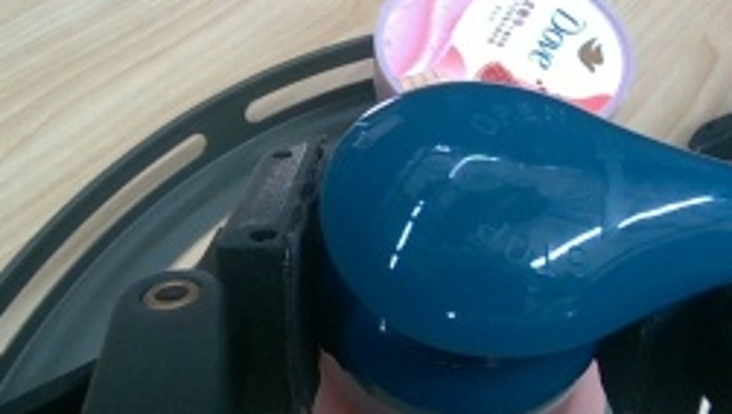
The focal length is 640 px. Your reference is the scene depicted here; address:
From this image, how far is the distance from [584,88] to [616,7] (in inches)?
6.34

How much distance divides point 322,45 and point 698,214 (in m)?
0.279

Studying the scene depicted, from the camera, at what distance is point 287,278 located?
0.078 meters

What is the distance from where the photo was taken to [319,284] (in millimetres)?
89

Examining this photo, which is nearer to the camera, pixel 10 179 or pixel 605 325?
pixel 605 325

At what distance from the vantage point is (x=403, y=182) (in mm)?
78

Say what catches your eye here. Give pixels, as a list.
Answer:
- black rack [106,214]

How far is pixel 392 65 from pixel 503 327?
16.5cm

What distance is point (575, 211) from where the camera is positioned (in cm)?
7.4

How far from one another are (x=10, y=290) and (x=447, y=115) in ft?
0.639

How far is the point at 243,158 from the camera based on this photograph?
0.286 m

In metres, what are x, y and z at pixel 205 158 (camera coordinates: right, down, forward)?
(-0.070, -0.021, 0.278)

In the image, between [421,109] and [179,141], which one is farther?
[179,141]

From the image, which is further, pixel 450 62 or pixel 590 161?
pixel 450 62

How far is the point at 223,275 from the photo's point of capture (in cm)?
7.7

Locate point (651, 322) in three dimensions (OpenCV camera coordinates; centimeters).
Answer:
(3.6, 1.4, 7.9)

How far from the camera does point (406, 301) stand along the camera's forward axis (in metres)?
0.074

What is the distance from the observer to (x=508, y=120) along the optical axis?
8.1 centimetres
